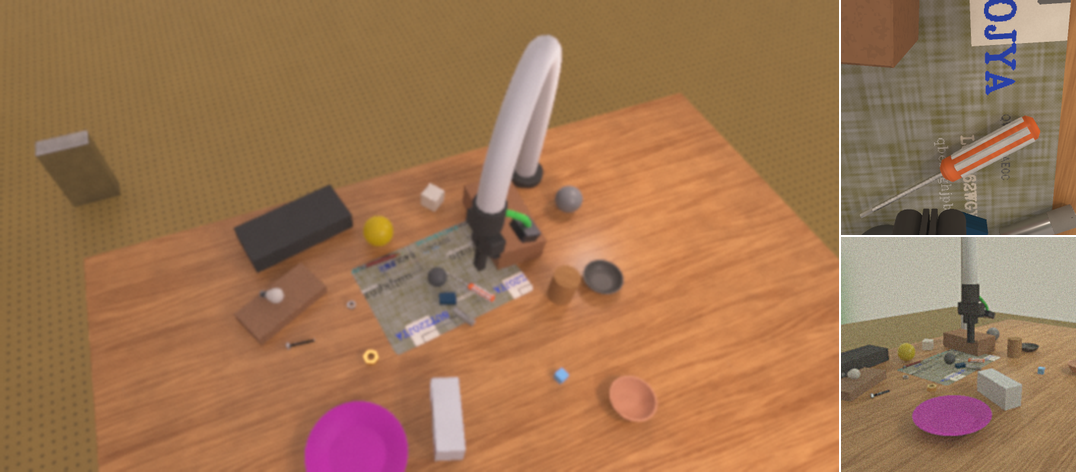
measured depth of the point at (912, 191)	17.3 centimeters
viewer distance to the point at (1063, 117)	16.6 centimeters
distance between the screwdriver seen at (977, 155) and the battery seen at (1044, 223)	6.9 centimeters
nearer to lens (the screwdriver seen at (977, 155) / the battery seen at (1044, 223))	The screwdriver
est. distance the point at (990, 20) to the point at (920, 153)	8.7 centimeters
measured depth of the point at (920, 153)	17.4 centimeters
